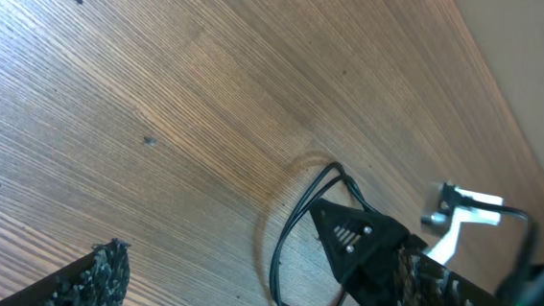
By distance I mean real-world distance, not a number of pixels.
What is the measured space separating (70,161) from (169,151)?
3.15 inches

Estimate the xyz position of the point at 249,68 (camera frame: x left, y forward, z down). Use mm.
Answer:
(22, 312, -85)

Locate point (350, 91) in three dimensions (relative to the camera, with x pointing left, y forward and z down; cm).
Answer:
(-9.4, 37.3, -7.3)

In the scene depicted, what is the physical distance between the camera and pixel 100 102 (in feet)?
0.843

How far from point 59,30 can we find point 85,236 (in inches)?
6.76

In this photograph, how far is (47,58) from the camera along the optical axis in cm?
23.6

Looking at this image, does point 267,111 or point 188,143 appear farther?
point 267,111

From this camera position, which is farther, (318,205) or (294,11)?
(294,11)

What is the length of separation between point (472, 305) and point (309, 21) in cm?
32.0

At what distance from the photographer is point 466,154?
1.625 ft

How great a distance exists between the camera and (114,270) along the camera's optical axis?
86mm

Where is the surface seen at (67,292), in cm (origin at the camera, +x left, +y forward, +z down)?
(4.5, 6.7, 3.0)

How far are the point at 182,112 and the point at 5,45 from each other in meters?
0.137

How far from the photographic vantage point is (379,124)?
1.318 feet

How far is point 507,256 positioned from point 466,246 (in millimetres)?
146

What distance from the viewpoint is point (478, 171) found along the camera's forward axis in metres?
0.517

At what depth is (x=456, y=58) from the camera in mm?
448

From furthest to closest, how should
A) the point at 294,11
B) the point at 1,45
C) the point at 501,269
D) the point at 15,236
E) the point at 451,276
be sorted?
the point at 501,269 > the point at 294,11 > the point at 15,236 > the point at 1,45 > the point at 451,276

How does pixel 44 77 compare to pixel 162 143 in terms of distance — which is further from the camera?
pixel 162 143

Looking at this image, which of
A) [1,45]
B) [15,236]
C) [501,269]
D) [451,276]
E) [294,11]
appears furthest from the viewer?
[501,269]

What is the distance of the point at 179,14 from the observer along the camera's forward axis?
274 mm

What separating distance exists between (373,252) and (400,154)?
22.2 centimetres

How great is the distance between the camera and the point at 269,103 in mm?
327
